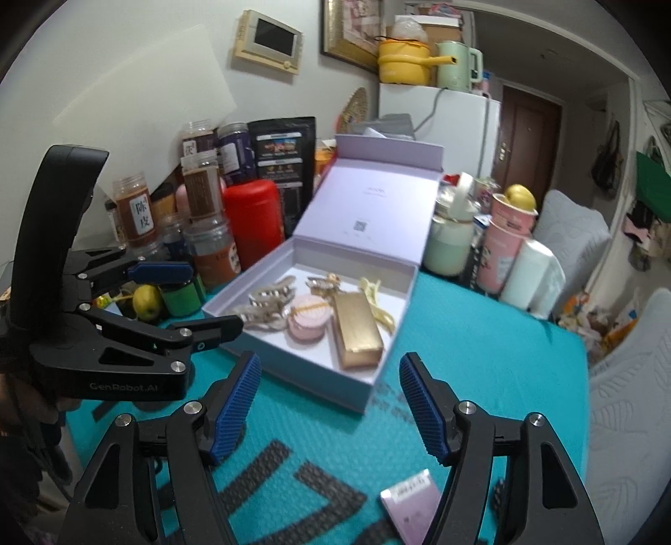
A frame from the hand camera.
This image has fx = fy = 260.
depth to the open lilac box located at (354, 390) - 9 in
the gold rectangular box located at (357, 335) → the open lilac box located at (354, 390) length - 3 in
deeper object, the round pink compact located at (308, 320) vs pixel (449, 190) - pixel (449, 190)
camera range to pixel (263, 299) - 13 in
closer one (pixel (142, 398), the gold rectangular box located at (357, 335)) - pixel (142, 398)
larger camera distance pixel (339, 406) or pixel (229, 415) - pixel (339, 406)
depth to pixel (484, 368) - 11 in
